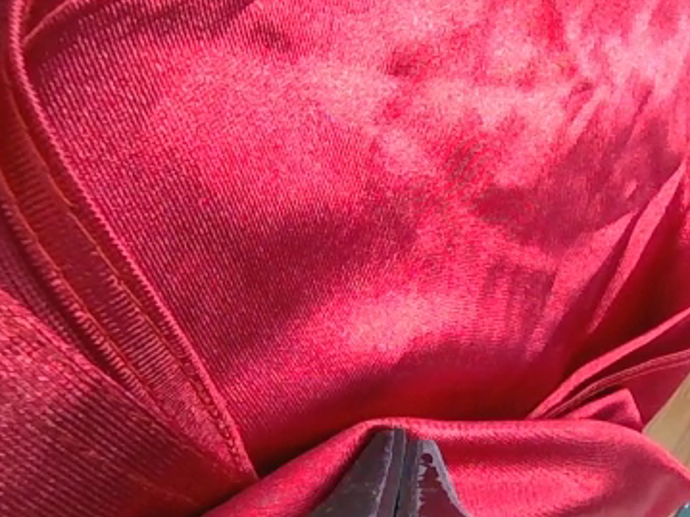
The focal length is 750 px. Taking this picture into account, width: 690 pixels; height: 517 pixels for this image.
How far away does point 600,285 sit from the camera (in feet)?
0.668

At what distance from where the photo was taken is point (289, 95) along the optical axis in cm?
11.4

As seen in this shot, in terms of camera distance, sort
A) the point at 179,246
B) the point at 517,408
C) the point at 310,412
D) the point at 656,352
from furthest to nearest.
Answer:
the point at 656,352 → the point at 517,408 → the point at 310,412 → the point at 179,246

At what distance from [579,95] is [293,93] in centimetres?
8.5

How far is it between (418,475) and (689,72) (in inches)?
6.16

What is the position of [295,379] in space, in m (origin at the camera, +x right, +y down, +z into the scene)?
(-0.008, 0.020, 0.125)

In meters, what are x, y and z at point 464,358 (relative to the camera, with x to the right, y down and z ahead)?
(0.026, 0.022, 0.160)

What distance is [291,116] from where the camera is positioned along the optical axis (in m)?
0.114

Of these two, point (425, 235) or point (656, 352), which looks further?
point (656, 352)

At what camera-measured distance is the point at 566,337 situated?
0.195 m

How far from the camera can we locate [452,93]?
14.0 centimetres

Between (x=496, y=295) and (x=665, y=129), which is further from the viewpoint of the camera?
(x=665, y=129)

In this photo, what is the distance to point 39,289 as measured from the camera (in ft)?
0.282

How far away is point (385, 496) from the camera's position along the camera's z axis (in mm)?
106

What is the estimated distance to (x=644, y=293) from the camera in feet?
0.757

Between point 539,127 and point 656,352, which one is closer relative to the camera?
point 539,127

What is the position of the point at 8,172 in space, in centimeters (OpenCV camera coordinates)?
(-3.4, -0.9, 8.3)

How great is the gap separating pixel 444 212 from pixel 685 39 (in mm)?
106

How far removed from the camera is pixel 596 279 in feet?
0.659

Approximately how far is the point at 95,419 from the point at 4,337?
0.015 m

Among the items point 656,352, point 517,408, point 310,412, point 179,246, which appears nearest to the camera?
point 179,246

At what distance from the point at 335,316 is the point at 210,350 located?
25 mm
